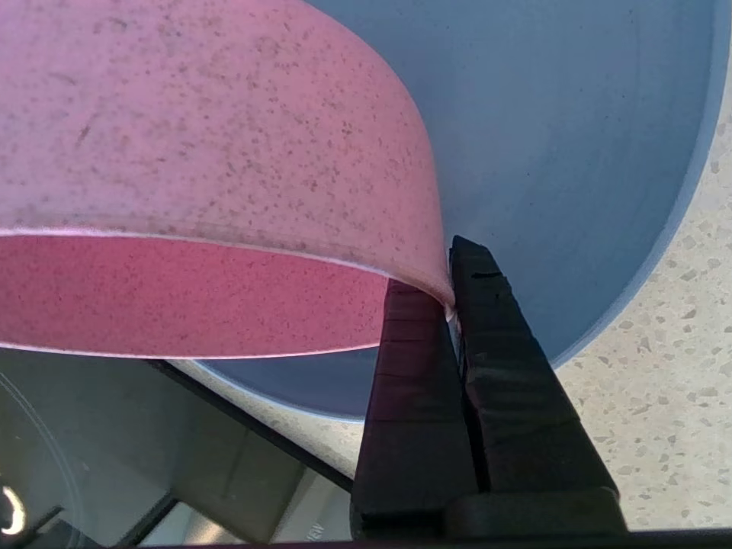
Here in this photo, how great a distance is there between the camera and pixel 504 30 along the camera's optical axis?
5.14 inches

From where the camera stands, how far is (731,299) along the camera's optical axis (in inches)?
5.14

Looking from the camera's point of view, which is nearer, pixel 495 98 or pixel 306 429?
pixel 495 98

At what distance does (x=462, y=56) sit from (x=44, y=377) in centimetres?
25.7

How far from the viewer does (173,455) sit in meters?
0.251

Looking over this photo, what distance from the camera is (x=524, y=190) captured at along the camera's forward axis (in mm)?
143

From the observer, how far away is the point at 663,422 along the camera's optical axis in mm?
149

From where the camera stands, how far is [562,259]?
0.143m

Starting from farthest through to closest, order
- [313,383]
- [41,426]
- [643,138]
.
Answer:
[41,426] > [313,383] > [643,138]

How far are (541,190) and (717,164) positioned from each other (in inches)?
1.75

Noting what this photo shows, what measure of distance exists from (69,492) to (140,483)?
2.60 inches

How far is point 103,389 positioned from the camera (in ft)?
0.826

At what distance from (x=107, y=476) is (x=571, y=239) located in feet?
0.891

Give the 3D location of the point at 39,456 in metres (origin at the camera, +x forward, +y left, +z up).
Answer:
(0.299, 0.188, -0.105)

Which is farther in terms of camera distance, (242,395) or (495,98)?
(242,395)

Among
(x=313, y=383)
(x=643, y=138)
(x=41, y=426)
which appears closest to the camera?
(x=643, y=138)

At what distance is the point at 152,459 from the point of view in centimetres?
25.8

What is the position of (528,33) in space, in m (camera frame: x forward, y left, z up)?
(0.129, -0.043, 0.064)

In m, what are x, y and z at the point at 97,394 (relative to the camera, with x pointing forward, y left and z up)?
(0.255, 0.132, -0.060)

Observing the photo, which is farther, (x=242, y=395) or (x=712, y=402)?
(x=242, y=395)

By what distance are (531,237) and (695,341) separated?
56mm

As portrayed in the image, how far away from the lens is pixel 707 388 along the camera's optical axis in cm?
14.0

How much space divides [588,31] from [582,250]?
5.7cm
